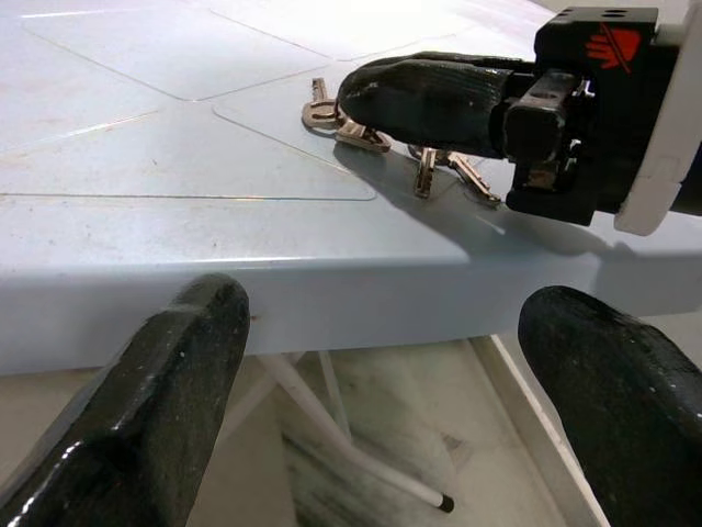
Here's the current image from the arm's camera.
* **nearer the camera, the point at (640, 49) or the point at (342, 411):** The point at (640, 49).
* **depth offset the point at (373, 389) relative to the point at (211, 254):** 81 centimeters.
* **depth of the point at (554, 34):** 12 centimeters.
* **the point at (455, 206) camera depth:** 16 centimeters.
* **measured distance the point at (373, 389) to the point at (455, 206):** 82 centimeters.
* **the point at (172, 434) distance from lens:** 6 centimeters.
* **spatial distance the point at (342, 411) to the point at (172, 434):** 85 centimeters.
